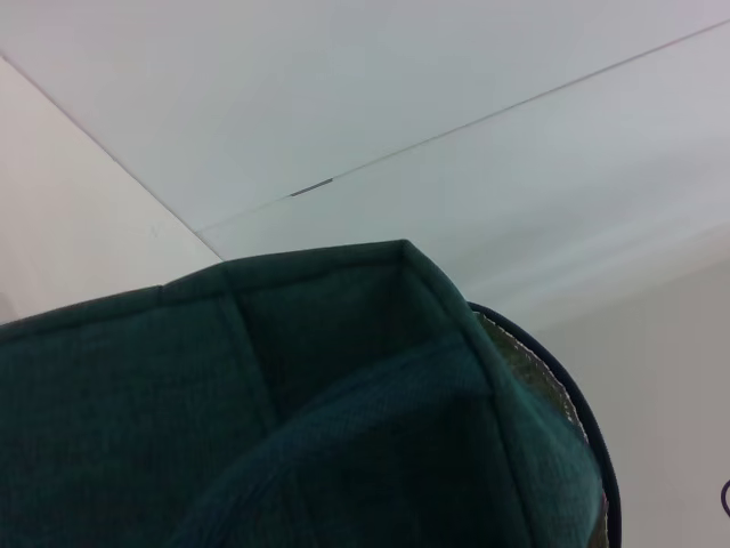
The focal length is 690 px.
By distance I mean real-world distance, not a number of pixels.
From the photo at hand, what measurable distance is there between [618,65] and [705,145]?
1.111 ft

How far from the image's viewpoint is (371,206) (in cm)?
74.3

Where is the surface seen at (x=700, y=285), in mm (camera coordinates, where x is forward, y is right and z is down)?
(1710, 834, 22)

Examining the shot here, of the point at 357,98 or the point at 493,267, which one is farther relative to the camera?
the point at 493,267

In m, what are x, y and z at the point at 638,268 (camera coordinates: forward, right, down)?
(1.443, 0.576, -0.017)

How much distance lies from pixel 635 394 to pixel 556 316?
277 mm

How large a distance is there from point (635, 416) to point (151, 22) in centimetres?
154.2

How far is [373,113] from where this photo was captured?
1.910 ft

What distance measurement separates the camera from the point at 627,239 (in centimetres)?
120.7

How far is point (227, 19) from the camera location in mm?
435

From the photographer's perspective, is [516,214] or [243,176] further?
[516,214]

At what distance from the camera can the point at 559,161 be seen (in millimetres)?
804

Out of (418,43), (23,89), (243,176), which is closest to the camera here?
(23,89)

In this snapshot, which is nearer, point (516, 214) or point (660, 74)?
point (660, 74)

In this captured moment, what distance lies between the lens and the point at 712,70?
72.2cm

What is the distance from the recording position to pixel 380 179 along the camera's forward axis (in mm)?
695

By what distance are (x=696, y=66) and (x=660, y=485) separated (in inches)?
47.43

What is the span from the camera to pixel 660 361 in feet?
5.509

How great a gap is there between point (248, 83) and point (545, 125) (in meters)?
0.341

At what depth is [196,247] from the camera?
2.204ft

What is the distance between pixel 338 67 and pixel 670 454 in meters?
1.457

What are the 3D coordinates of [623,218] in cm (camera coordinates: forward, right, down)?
(108.7, 41.1, -9.1)

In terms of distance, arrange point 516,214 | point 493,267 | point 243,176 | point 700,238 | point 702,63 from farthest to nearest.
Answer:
point 700,238
point 493,267
point 516,214
point 702,63
point 243,176
